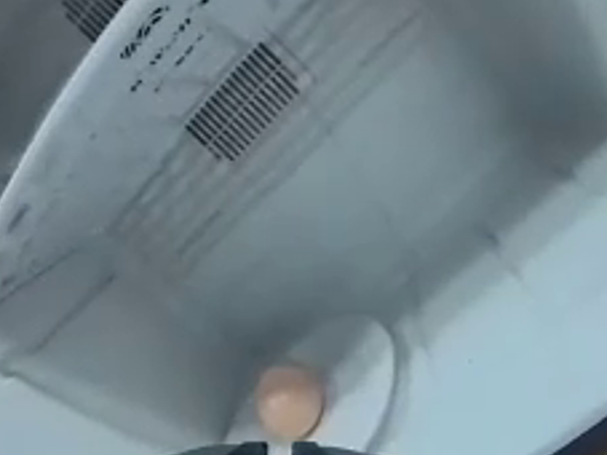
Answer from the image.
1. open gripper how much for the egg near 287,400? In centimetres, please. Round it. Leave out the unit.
4
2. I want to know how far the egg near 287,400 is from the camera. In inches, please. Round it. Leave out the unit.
9
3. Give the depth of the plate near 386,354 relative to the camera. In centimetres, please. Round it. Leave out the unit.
22
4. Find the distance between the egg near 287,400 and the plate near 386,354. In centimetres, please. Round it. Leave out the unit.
6
